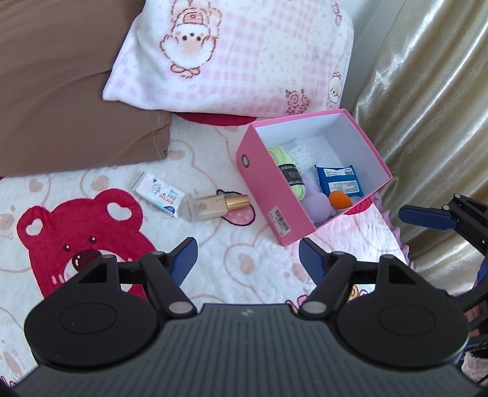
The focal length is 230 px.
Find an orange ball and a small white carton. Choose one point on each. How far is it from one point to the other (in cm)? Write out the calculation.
Orange ball: pixel (339, 200), depth ~ 44.4 cm
Small white carton: pixel (160, 194), depth ~ 35.5 cm
Gap across the image ~ 33.2 cm
Depth gap = 44.4 - 35.5 = 8.9 cm
Straight-line distance = sqrt(gap across the image**2 + depth gap**2) = sqrt(33.2**2 + 8.9**2) = 34.4 cm
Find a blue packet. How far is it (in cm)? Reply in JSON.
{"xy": [341, 183], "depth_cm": 49.2}
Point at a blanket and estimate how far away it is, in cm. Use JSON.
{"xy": [85, 238], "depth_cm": 28.6}
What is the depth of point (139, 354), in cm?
4.0
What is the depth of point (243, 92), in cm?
43.2
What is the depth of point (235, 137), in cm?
47.2
